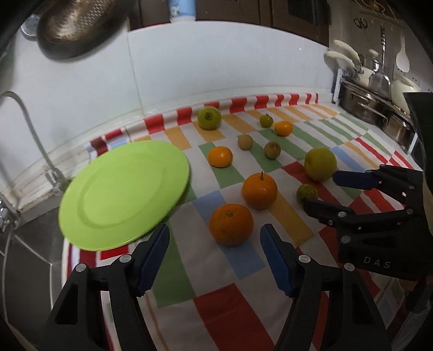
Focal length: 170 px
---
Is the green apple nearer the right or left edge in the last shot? right
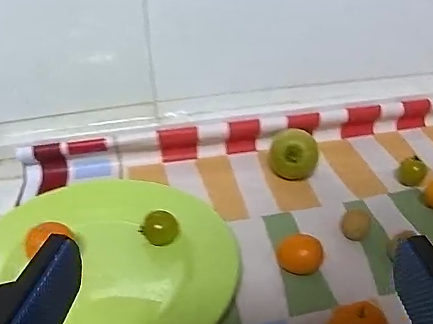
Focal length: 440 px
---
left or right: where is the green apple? right
